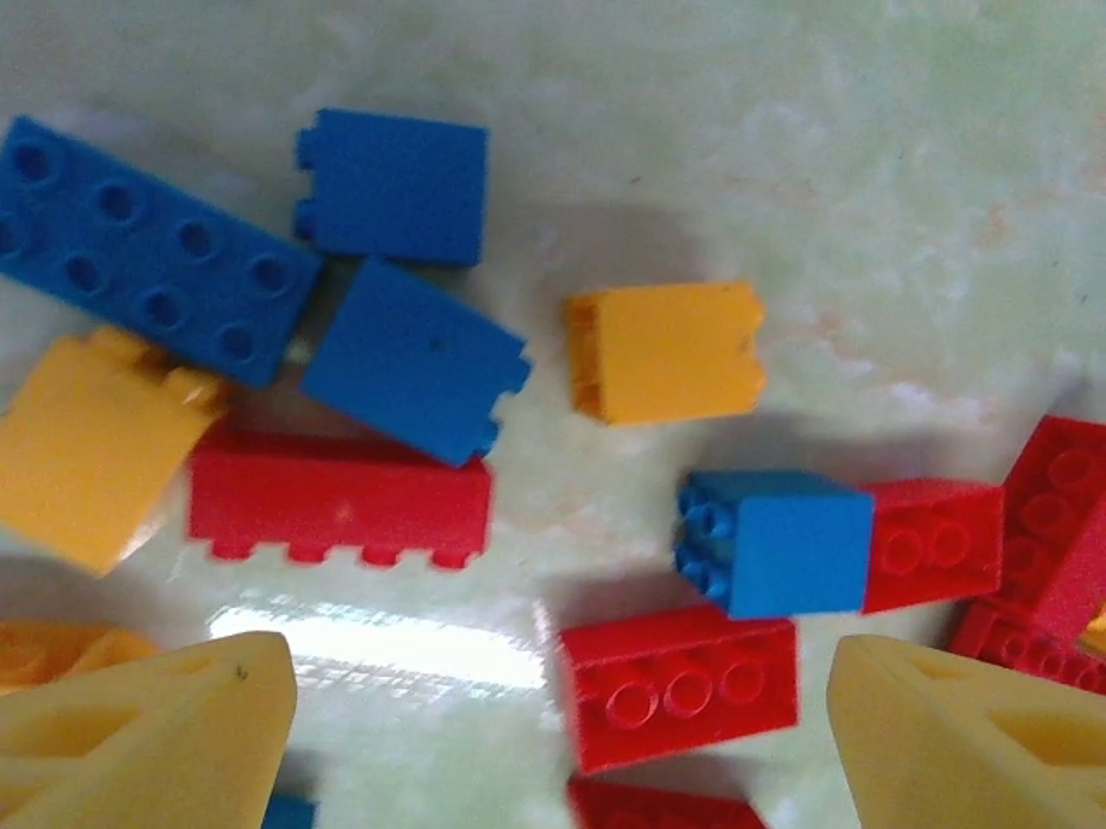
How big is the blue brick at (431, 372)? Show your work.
Actual size ~ 3.8 cm
Edge pixels: (334, 321), (493, 405)
Apparent size = sqrt((493 - 334)**2 + (405 - 321)**2) = 180 px
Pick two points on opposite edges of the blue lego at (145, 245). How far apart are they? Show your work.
Actual size ~ 3.1 cm
Edge pixels: (110, 320), (173, 187)
Apparent size = sqrt((173 - 110)**2 + (320 - 187)**2) = 147 px
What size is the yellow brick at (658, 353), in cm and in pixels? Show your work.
Actual size ~ 4.8 cm
Edge pixels: (570, 359), (754, 348)
Apparent size = sqrt((754 - 570)**2 + (359 - 348)**2) = 184 px
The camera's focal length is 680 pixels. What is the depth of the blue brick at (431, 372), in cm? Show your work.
Depth = focal length * actual size / apparent size = 680 * 3.8 / 180 = 14.4 cm
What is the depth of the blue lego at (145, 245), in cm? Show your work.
Depth = focal length * actual size / apparent size = 680 * 3.1 / 147 = 14.3 cm
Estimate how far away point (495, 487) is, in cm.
18.6
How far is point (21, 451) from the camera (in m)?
0.132
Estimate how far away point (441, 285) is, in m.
0.175
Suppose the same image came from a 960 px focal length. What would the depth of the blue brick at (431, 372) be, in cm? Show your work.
Depth = focal length * actual size / apparent size = 960 * 3.8 / 180 = 20.3 cm
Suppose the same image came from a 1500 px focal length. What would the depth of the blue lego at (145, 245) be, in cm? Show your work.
Depth = focal length * actual size / apparent size = 1500 * 3.1 / 147 = 31.6 cm
